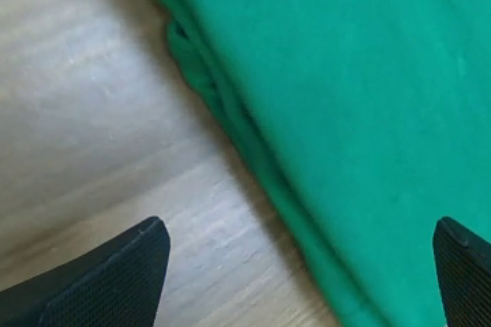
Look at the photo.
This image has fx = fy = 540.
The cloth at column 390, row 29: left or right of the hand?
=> right
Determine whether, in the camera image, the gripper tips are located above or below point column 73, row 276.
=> above
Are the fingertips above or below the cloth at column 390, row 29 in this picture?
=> below
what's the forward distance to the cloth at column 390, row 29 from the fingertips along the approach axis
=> 10.9 cm
